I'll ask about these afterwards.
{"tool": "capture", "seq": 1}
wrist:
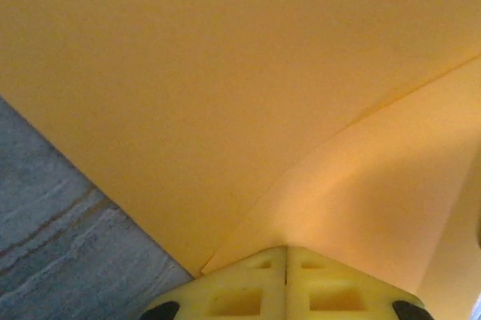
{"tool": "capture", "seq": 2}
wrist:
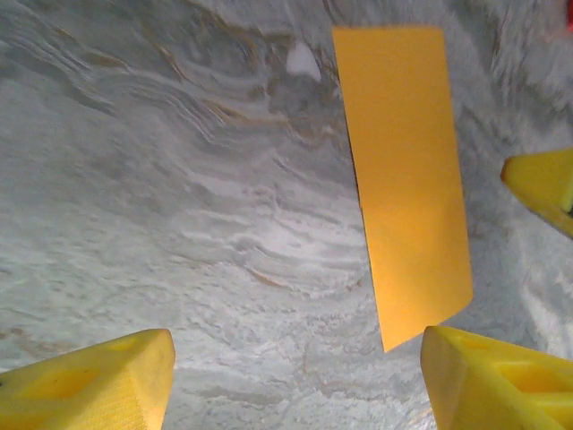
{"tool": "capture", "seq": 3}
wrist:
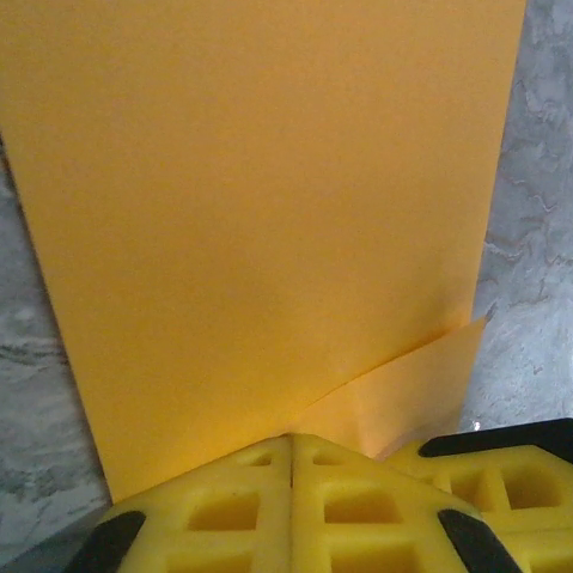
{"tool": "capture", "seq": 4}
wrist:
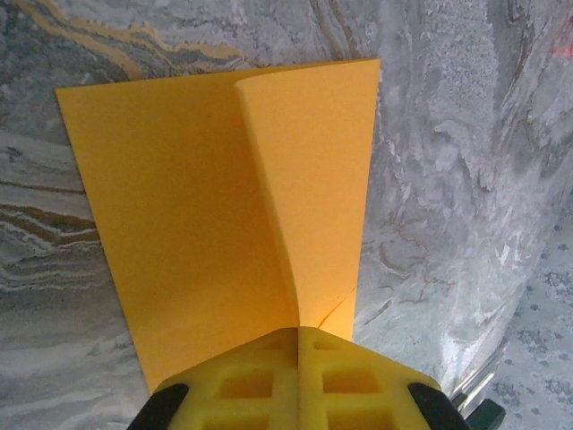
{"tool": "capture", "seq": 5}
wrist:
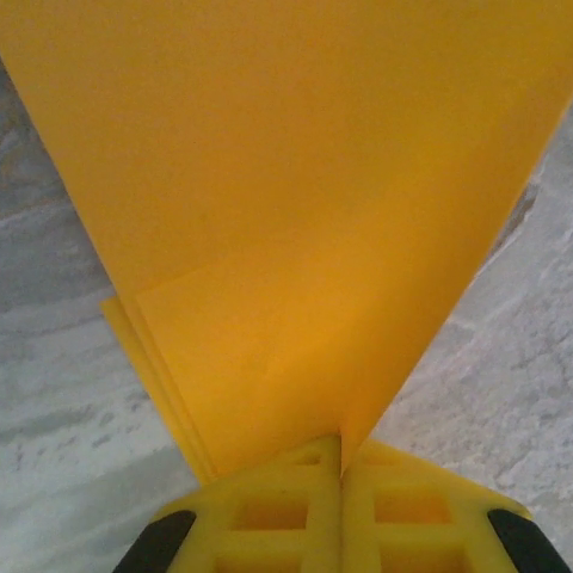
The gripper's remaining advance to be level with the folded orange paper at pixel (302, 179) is 1.8 cm.
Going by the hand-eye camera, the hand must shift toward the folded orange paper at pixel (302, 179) up.
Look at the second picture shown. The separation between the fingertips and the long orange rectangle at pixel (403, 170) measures 16.5 cm.
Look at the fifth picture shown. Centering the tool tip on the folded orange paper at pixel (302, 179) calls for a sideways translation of 0.7 cm left.
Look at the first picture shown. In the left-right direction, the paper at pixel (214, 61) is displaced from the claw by 1.4 cm left.
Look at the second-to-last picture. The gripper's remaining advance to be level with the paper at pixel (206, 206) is 1.7 cm.
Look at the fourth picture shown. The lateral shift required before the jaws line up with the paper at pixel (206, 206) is 2.4 cm left.
